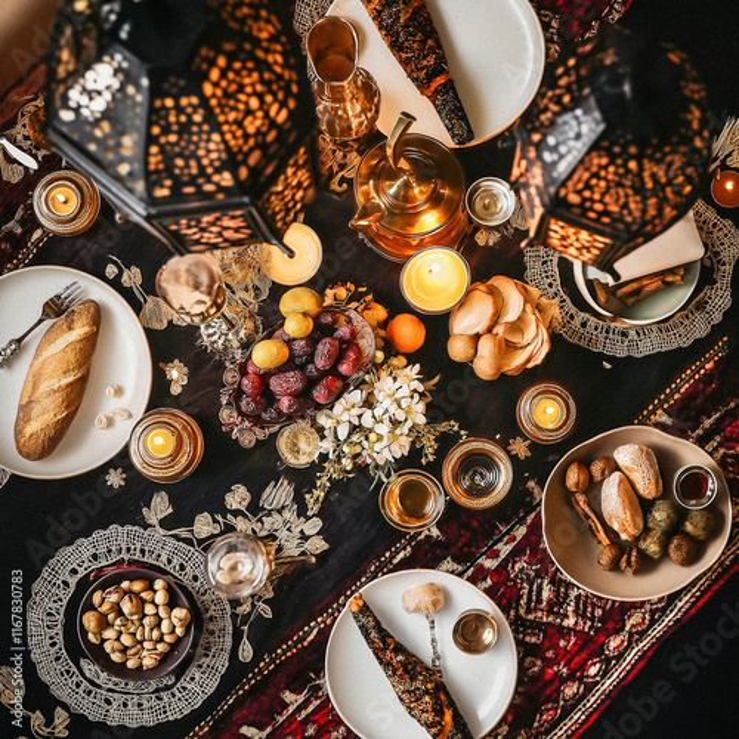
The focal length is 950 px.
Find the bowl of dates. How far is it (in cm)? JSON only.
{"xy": [296, 374], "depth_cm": 120.6}
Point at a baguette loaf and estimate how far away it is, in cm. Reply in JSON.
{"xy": [56, 382], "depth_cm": 125.7}
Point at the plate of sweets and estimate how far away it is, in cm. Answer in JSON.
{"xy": [636, 513], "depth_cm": 125.9}
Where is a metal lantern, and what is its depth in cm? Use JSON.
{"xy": [611, 148], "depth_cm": 80.7}
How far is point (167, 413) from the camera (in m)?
1.30
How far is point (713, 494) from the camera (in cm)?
123.4
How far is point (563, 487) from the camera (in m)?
1.29
